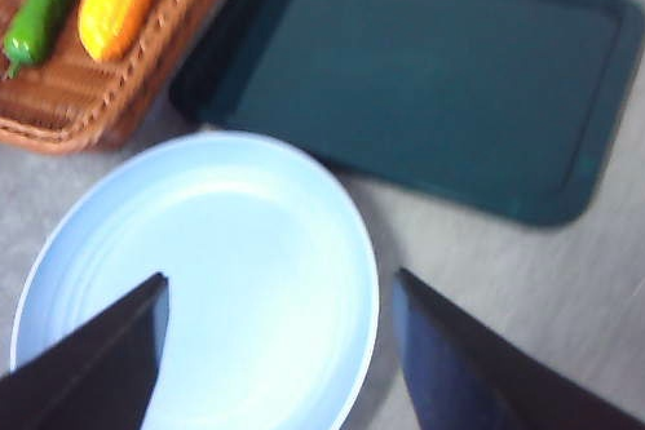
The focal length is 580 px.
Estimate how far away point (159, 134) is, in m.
0.397
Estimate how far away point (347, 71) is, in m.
0.376
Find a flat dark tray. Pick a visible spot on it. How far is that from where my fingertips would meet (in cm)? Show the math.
Where the fingertips would meet: at (283, 289), depth ≈ 12.3 cm
Flat dark tray: at (424, 74), depth ≈ 35.7 cm
Forward = object depth - fingertip depth = 35.7 - 12.3 = 23.4 cm
Right of the fingertips ≈ 8.8 cm
Down from the fingertips ≈ -7.6 cm
Straight-line distance = sqrt(forward^2 + right^2 + down^2) = sqrt(23.4^2 + 8.8^2 + (-7.6)^2) = 26.1 cm
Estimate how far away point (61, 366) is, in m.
0.082
